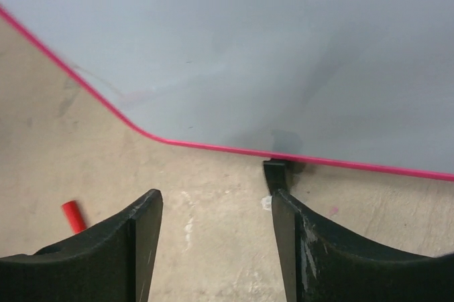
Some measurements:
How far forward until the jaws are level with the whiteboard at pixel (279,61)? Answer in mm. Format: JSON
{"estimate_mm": 20}

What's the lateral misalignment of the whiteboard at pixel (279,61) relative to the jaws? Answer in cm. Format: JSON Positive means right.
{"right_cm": 2.4}

